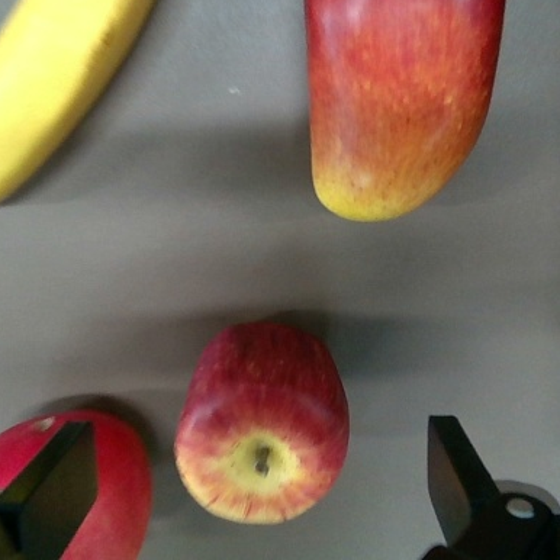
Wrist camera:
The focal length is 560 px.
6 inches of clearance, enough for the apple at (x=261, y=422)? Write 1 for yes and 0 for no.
1
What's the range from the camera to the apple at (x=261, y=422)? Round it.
20 centimeters or so.
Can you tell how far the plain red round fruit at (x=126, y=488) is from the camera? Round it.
Depth: 23 centimeters.
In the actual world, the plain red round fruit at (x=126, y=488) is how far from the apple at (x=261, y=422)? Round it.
Close to 8 centimeters.
